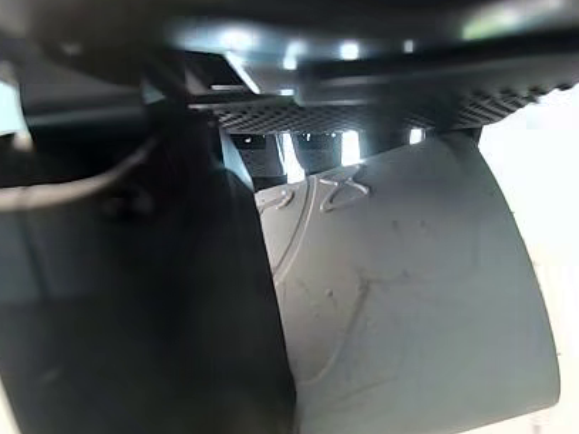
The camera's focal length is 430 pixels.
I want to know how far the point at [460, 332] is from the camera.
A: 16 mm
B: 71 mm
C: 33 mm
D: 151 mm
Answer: B
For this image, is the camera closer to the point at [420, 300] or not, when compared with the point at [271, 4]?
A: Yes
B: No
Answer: B
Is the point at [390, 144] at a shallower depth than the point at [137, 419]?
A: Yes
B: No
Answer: B
